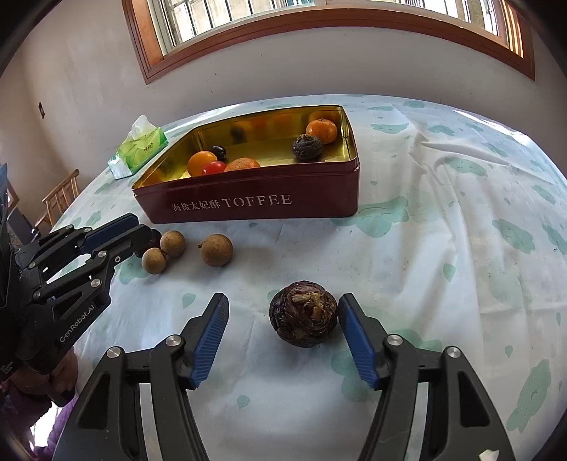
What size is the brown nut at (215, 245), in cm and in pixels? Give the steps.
Real size ≈ 2.4 cm
Edge pixels: (212, 235), (221, 266)
Apparent size = √((221 - 212)² + (266 - 235)²) = 32 px
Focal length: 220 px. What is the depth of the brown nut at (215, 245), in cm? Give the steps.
Distance = focal length × real size / apparent size = 220 × 2.4 / 32 = 16.5 cm
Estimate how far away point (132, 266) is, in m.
0.185
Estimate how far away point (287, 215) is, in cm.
18.5
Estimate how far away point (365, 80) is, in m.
0.487
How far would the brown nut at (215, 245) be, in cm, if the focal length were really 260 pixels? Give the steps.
Distance = focal length × real size / apparent size = 260 × 2.4 / 32 = 19.5 cm
